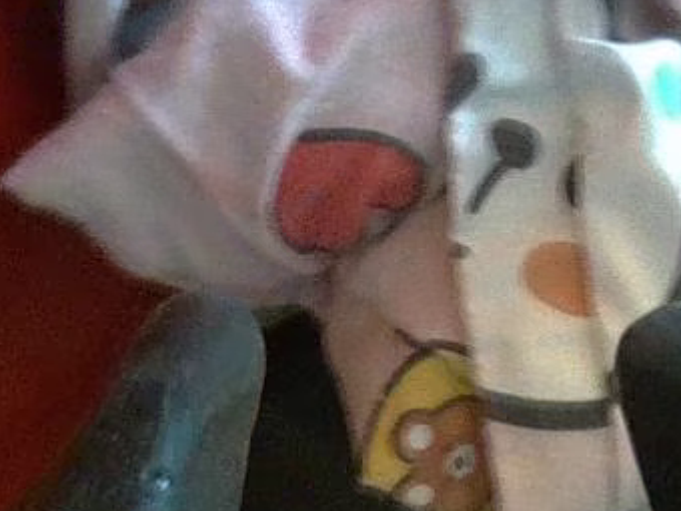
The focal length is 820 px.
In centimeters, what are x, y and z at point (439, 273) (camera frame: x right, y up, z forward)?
(4.0, -0.8, 32.5)

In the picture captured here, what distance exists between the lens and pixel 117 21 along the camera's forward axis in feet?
1.017

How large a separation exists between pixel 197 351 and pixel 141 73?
23.0 cm

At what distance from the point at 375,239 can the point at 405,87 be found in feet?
0.244

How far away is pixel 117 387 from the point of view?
78mm

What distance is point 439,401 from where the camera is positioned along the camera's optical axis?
31.8 centimetres

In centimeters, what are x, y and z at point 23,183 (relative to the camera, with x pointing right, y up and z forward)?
(-12.2, 2.7, 32.0)

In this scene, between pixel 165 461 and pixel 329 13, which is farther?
pixel 329 13

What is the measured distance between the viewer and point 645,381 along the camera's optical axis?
95mm

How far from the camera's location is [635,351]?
0.325ft

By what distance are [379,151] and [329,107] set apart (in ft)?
0.094

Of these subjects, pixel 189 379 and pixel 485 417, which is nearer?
pixel 189 379

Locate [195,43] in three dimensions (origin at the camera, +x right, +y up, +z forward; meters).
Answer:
(-0.051, 0.074, 0.293)

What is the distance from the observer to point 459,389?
313 millimetres

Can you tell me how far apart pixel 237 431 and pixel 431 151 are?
0.255 m

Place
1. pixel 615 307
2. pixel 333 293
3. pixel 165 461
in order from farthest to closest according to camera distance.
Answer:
1. pixel 333 293
2. pixel 615 307
3. pixel 165 461

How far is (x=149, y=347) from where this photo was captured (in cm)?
8.7

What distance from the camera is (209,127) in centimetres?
30.8

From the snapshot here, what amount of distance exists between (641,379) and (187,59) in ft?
0.766

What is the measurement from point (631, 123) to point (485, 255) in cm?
7.2

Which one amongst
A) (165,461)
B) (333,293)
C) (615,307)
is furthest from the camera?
(333,293)

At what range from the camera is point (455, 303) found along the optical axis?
1.033 ft
